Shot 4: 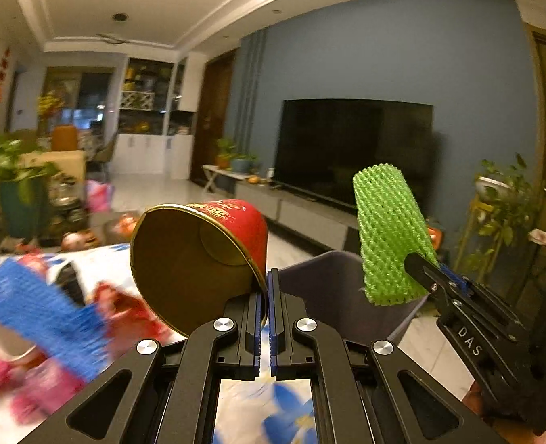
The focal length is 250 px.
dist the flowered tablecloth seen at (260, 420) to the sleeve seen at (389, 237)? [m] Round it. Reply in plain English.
About 0.2 metres, straight-line.
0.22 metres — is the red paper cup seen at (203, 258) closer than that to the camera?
yes
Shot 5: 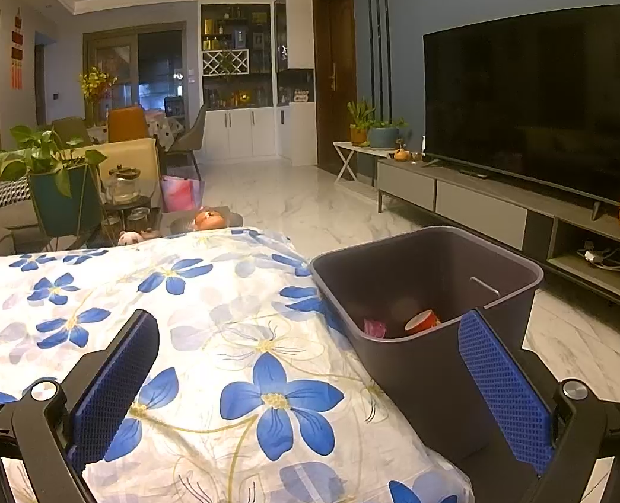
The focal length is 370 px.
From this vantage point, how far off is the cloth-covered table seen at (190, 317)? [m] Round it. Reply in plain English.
It's about 0.4 metres away.
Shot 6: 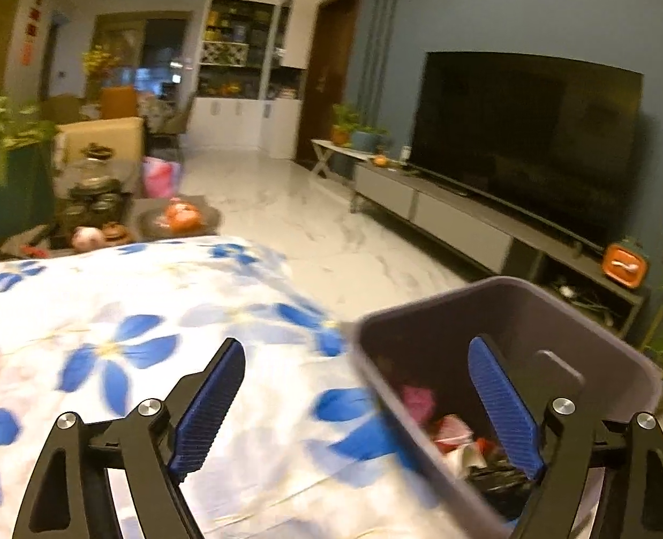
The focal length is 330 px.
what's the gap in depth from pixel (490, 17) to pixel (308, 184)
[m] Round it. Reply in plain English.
Roughly 1.7 metres farther from the camera.
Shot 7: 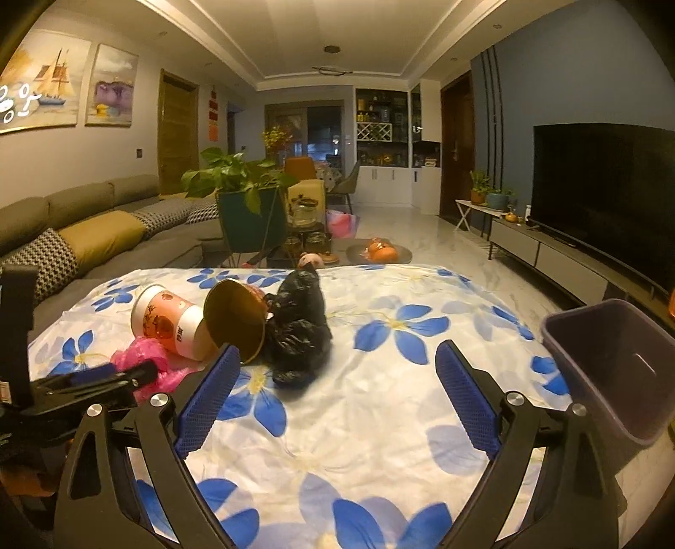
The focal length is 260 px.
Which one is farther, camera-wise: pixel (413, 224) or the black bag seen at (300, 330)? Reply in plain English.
Pixel (413, 224) is the more distant one.
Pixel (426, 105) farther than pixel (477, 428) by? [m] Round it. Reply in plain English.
Just about 3.4 metres.
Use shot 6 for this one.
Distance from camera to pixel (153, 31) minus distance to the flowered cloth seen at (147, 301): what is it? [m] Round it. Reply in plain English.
2.9 metres more distance.
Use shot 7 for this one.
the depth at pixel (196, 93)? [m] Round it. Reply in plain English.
About 2.5 metres.
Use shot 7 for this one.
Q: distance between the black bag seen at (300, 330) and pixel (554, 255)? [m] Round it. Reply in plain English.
Around 1.8 metres.
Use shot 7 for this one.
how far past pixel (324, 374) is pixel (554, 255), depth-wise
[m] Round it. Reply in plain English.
I'd say 1.0 metres.
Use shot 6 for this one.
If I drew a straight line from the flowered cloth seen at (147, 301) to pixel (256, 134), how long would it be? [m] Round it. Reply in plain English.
Looks like 4.8 metres.
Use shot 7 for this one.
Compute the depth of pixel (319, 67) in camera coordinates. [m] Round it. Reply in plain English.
Somewhere near 2.7 metres.
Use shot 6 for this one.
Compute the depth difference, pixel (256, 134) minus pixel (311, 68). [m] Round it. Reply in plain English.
Approximately 0.7 metres.
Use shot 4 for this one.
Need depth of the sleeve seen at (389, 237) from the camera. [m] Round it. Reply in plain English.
It's roughly 0.2 metres from the lens.
